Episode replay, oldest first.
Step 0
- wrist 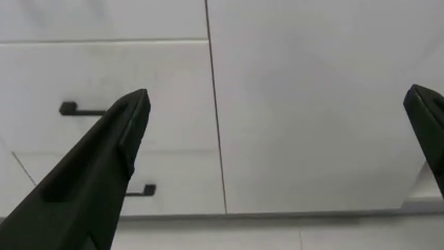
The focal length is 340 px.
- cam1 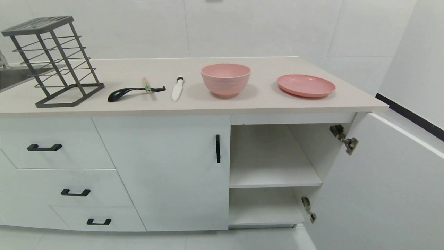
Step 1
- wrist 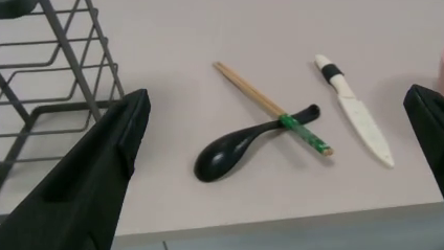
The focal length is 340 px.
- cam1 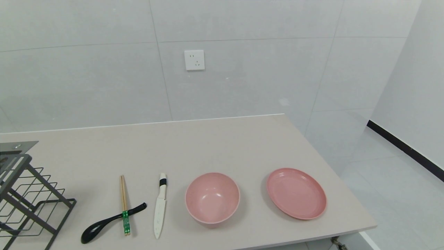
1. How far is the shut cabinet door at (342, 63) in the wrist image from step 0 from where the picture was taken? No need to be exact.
49 centimetres
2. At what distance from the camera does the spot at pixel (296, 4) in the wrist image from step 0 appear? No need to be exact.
43 centimetres
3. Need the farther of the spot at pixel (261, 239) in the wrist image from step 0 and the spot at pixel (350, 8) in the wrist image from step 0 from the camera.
the spot at pixel (261, 239) in the wrist image from step 0
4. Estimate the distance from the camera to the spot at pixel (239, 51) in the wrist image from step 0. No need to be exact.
48 centimetres
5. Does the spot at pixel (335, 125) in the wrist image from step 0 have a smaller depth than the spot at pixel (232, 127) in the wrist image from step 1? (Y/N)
N
